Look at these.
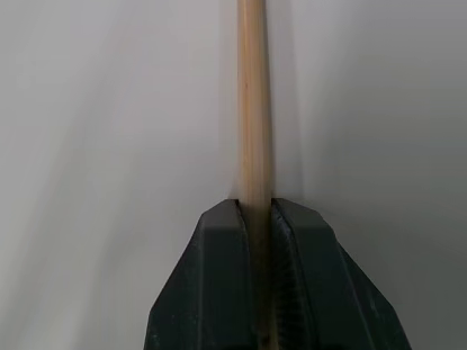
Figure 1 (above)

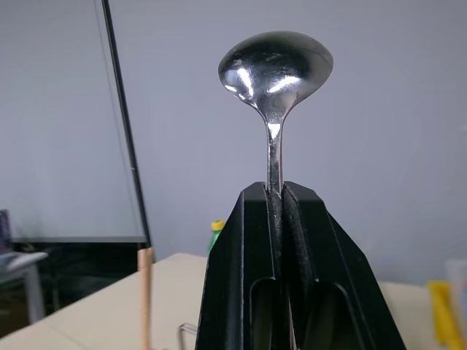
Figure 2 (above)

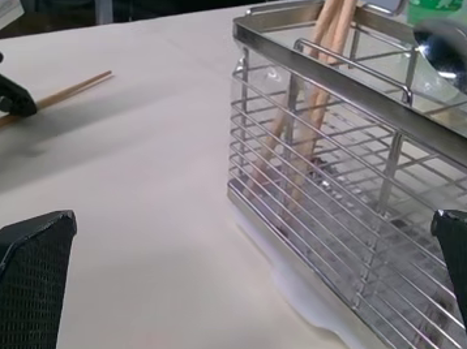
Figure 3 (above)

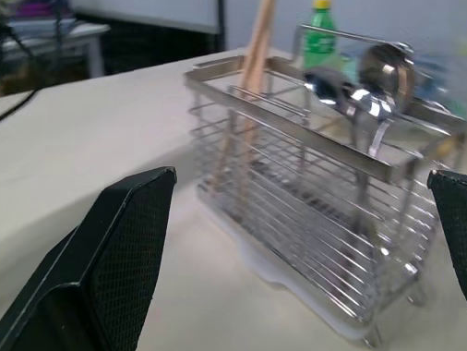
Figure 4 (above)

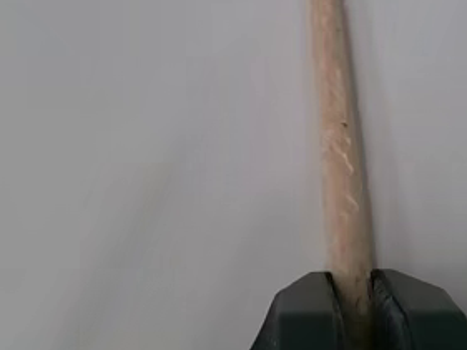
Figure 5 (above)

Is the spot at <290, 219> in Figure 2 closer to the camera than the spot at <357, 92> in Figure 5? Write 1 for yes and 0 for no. 1
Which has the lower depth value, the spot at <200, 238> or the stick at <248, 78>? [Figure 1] spot at <200, 238>
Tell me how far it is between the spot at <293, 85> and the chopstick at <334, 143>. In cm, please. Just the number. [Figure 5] 1.7
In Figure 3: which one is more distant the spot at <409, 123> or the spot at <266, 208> spot at <266, 208>
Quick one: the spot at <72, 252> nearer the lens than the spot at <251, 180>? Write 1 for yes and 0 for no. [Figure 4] 1
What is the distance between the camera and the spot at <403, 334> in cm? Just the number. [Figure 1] 6.4
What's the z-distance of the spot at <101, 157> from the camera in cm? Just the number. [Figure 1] 10.1
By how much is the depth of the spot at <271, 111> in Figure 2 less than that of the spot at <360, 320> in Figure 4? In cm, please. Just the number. 14.1
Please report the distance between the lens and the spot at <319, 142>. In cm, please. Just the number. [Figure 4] 19.9
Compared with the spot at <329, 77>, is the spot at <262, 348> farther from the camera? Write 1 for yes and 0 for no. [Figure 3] 1
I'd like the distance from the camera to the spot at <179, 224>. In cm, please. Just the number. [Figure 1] 9.8
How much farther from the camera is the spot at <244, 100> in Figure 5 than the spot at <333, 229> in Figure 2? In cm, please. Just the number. 5.6
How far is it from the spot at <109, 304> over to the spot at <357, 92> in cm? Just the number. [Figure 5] 5.9
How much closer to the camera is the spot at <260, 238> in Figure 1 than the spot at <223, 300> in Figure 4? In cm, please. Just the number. 19.4
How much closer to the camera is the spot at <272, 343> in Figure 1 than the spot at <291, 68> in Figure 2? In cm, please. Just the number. 2.2
